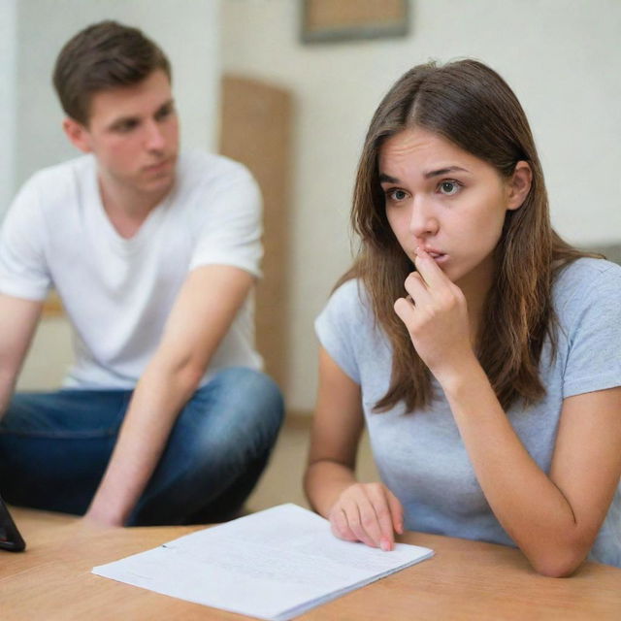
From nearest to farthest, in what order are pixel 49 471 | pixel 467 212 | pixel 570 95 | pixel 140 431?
pixel 467 212, pixel 140 431, pixel 49 471, pixel 570 95

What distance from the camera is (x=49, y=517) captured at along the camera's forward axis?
1.31 m

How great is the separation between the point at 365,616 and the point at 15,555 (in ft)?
1.29

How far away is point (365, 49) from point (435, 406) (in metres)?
1.39

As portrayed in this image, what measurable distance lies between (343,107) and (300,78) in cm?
18

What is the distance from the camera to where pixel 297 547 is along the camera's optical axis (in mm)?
908

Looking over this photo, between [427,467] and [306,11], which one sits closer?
[427,467]

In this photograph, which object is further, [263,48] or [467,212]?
[263,48]

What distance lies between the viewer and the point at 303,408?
2426 mm

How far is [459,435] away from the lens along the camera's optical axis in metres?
1.08

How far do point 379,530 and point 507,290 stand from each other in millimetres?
311

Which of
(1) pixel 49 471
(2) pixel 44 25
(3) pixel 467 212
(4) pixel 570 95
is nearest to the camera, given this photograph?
(3) pixel 467 212

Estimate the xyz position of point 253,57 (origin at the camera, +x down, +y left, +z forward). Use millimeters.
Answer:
(-709, 159, 2494)

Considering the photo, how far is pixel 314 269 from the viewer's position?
2406 millimetres

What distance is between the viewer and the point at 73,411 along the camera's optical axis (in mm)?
1672

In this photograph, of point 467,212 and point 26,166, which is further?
point 26,166

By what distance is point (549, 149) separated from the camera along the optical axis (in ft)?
6.57

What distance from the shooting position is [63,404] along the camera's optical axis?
1.69m

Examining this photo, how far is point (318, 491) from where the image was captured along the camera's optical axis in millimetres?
1134

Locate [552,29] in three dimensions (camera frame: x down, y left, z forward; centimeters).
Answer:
(-64, -55, 201)

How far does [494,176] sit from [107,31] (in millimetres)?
887

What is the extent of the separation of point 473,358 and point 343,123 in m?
1.49

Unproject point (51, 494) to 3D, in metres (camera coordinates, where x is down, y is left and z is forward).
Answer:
(0.35, 0.49, 1.68)
